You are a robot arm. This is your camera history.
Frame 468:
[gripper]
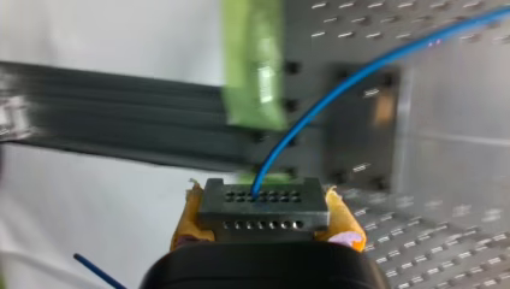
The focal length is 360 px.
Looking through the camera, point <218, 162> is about 339 millimetres away.
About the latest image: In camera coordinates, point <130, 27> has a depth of 327 millimetres.
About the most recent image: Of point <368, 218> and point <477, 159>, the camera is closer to point <477, 159>.
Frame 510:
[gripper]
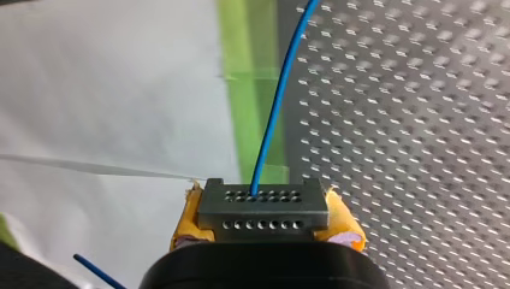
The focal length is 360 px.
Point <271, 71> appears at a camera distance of 326 millimetres.
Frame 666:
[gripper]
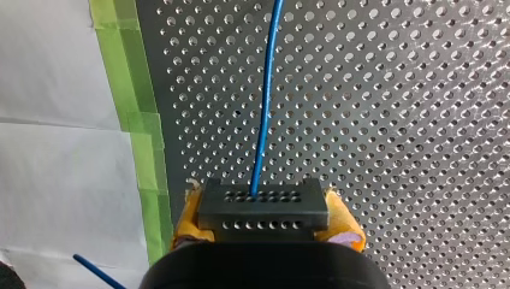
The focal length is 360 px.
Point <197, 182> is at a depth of 459 millimetres.
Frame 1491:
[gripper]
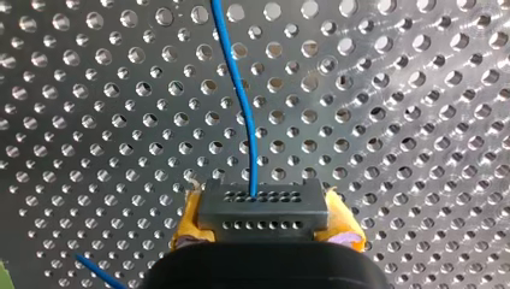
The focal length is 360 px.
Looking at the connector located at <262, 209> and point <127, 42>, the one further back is point <127, 42>.
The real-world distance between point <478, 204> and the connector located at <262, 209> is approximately 194 millimetres.
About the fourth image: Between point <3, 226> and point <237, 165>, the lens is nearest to point <237, 165>.
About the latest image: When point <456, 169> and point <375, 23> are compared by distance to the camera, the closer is point <375, 23>.
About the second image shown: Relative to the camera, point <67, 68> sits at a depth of 376 millimetres.
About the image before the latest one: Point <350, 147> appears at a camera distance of 410 millimetres.
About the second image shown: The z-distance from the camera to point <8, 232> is 544 millimetres.
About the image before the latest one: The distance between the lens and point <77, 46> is 397 millimetres.
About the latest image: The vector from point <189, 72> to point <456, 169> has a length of 178 millimetres.
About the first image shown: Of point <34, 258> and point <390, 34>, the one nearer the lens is point <390, 34>.
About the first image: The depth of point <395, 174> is 279 millimetres.
